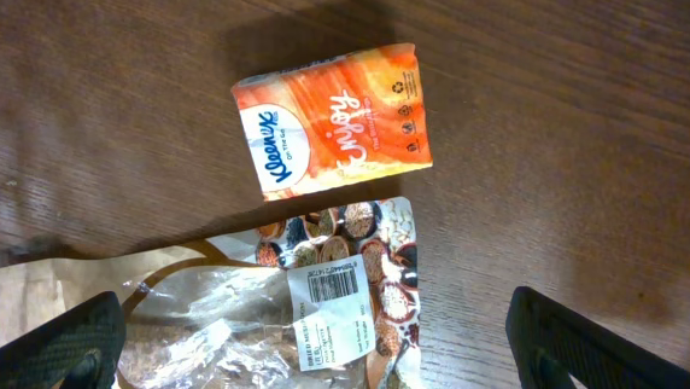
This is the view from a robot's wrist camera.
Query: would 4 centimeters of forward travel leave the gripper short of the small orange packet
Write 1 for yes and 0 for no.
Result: 1
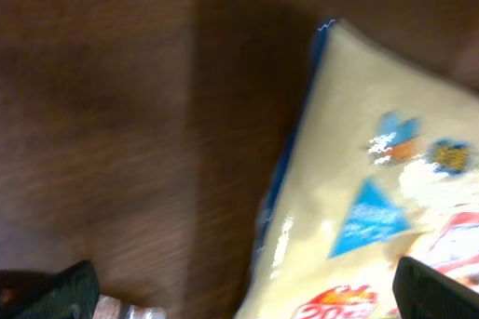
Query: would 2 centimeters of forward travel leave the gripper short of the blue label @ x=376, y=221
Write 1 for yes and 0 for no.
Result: 1
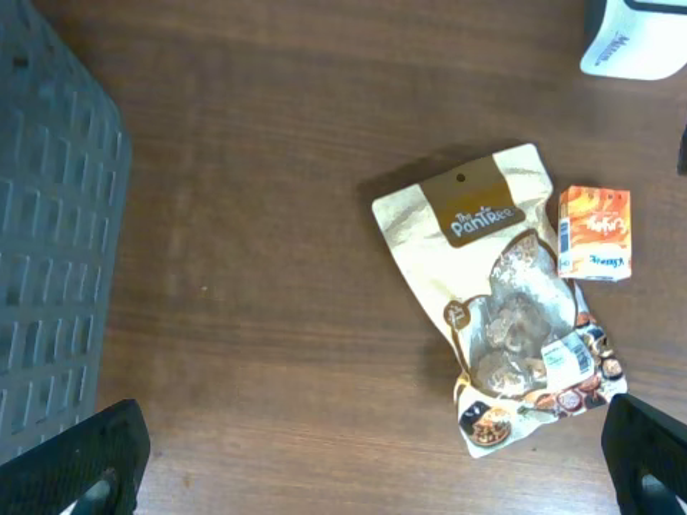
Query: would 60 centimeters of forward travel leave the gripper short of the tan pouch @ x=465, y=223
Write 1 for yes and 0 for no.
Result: 0
